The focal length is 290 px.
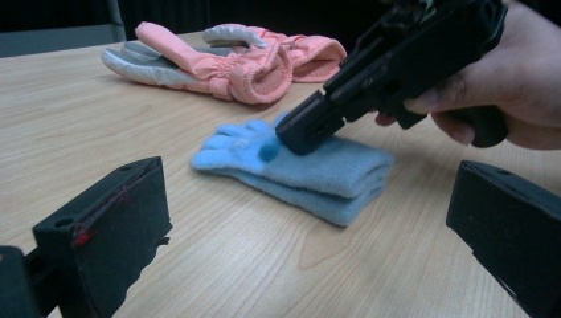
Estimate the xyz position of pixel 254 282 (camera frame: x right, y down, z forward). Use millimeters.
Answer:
(-13, 61, 141)

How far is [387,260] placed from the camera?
0.16 metres

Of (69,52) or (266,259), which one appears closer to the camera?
(266,259)

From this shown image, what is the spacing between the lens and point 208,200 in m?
0.19

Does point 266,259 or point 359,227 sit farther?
point 359,227

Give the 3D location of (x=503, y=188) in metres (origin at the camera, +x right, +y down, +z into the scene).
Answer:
(0.057, 0.007, 0.072)

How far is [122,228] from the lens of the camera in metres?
0.07

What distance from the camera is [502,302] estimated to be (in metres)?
0.14

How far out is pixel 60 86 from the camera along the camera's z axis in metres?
0.31

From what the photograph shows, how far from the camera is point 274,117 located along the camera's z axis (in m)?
0.29

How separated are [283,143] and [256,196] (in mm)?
40

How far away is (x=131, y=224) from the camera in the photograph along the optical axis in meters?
0.07

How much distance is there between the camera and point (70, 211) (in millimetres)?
59

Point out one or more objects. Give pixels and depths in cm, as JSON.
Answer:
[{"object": "blue gloves", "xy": [298, 168], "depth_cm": 18.4}]

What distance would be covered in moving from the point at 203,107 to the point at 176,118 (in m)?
0.03

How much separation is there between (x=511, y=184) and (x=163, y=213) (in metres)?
0.10

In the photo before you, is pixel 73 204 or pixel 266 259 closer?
pixel 73 204

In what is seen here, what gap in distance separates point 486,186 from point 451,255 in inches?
4.30
